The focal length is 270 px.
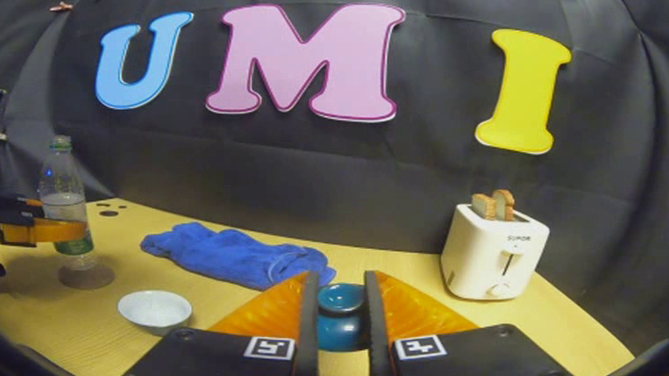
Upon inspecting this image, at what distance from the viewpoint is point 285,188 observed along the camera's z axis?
0.529 meters

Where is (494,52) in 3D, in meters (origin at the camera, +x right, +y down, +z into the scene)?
(0.303, -0.293, 0.376)

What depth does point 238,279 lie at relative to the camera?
35.3 centimetres

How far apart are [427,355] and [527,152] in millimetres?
529

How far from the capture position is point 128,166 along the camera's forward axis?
0.578m

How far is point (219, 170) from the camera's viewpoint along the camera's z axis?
1.753 ft

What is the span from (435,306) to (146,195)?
0.755 meters

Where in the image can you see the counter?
(60,324)

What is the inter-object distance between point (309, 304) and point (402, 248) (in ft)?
1.560

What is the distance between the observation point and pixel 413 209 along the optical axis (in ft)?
1.666

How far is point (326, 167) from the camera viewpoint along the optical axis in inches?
19.75

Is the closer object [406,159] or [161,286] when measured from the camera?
[161,286]

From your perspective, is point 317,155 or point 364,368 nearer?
point 364,368

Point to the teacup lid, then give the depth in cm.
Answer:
[340,316], 11.0 cm

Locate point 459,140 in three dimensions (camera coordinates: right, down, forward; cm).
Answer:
(22.7, -9.7, 44.9)

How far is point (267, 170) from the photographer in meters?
0.520

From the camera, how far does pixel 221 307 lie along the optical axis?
29.5cm

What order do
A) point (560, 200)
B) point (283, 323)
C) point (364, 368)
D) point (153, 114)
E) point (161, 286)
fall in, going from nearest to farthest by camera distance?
1. point (283, 323)
2. point (364, 368)
3. point (161, 286)
4. point (560, 200)
5. point (153, 114)

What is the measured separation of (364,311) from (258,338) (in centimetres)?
5.9
